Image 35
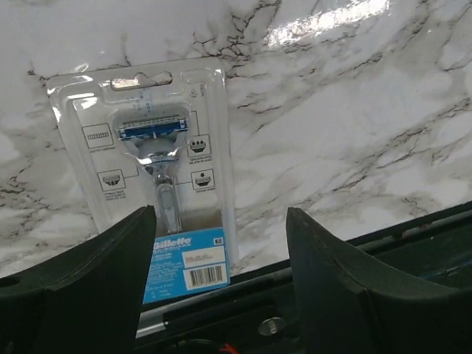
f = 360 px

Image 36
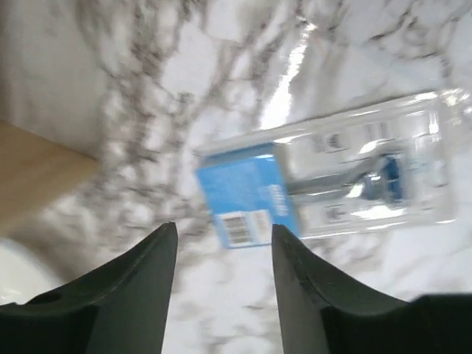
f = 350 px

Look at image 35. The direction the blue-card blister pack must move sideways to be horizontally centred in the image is right.
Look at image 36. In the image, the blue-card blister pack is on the right.
